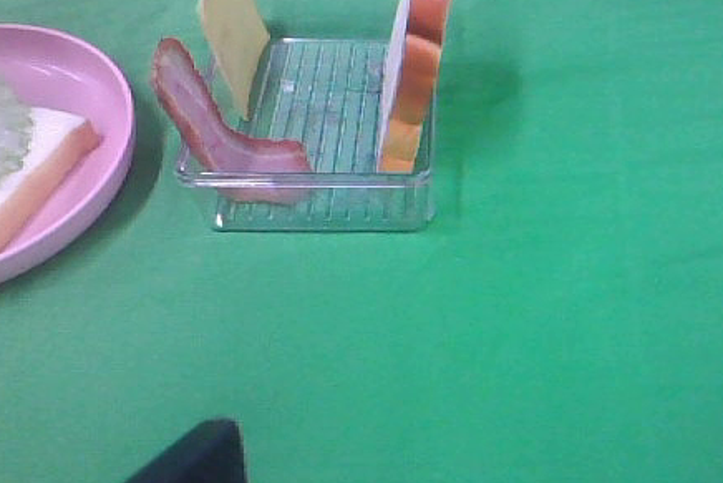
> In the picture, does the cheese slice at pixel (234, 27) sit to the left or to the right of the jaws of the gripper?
Left
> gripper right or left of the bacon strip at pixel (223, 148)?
Right
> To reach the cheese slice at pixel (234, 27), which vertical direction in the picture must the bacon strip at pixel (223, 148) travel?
Up
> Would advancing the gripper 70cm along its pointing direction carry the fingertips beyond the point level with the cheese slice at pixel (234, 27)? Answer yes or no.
Yes
